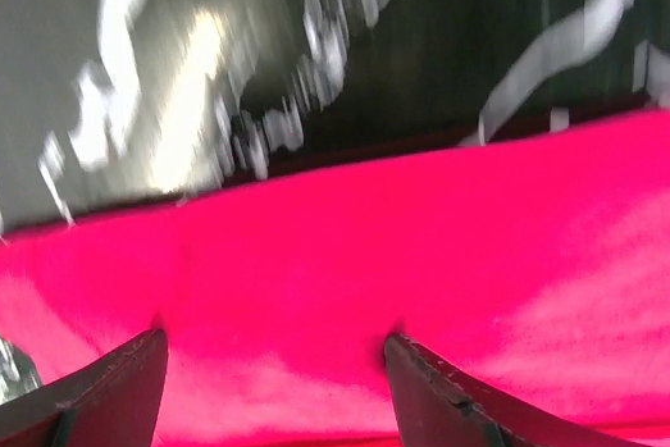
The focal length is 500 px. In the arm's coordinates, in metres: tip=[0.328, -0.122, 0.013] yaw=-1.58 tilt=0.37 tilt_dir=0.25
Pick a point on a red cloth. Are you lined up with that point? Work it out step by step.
Red cloth: at (532, 259)
Where the gripper would land: (276, 346)
Error right in the picture ≈ 0.064 m
Error up in the picture ≈ 0.036 m
Picture right, in the arm's axes = (cos(yaw), sin(yaw)) = (cos(-1.58), sin(-1.58)) = (-0.009, -1.000)
Picture up, in the arm's axes = (-sin(yaw), cos(yaw)) = (1.000, -0.009)
Move = error right · picture right + error up · picture up = 0.064 · (-0.009, -1.000) + 0.036 · (1.000, -0.009) = (0.035, -0.064) m
Target = tip + move = (0.328, -0.122) + (0.035, -0.064) = (0.363, -0.186) m
Distance to move = √(0.035² + (-0.064)²) = 0.073 m
Lined up (within 0.02 m)? 0.073 ≥ 0.02, so no
